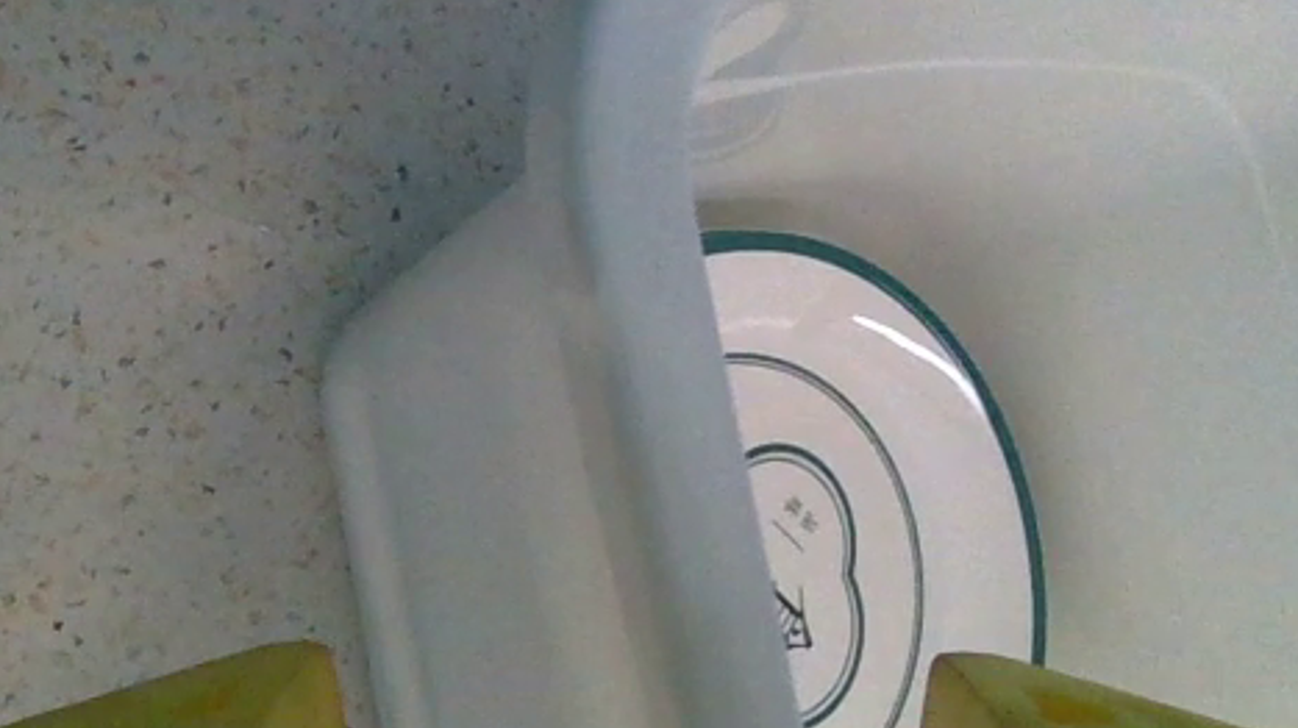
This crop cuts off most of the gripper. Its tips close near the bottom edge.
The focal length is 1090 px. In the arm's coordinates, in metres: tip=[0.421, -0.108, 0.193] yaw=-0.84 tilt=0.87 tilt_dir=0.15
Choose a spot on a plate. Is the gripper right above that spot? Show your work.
Plate: pixel (896, 515)
Going straight down, the gripper lands at: (203, 611)
Offset right in the picture ≈ 0.169 m
Offset up in the picture ≈ 0.024 m
Picture right, in the arm's axes = (cos(yaw), sin(yaw)) = (cos(-0.84), sin(-0.84)) = (0.667, -0.745)
Picture up, in the arm's axes = (-sin(yaw), cos(yaw)) = (0.745, 0.667)
Move = offset right × picture right + offset up × picture up = 0.169 × (0.667, -0.745) + 0.024 × (0.745, 0.667) = (0.131, -0.110) m
Target = tip + move = (0.421, -0.108) + (0.131, -0.110) = (0.552, -0.218) m
Length of the move = √(0.131² + (-0.110)²) = 0.171 m
Lined up (within 0.02 m)? 0.171 ≥ 0.02, so no
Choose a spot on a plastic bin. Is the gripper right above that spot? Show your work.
Plastic bin: pixel (1160, 120)
Going straight down, the gripper lands at: (203, 611)
Offset right in the picture ≈ 0.178 m
Offset up in the picture ≈ 0.112 m
Picture right, in the arm's axes = (cos(yaw), sin(yaw)) = (cos(-0.84), sin(-0.84)) = (0.667, -0.745)
Picture up, in the arm's axes = (-sin(yaw), cos(yaw)) = (0.745, 0.667)
Move = offset right × picture right + offset up × picture up = 0.178 × (0.667, -0.745) + 0.112 × (0.745, 0.667) = (0.202, -0.058) m
Target = tip + move = (0.421, -0.108) + (0.202, -0.058) = (0.623, -0.166) m
Length of the move = √(0.202² + (-0.058)²) = 0.210 m
Lined up (within 0.02 m)? 0.210 ≥ 0.02, so no
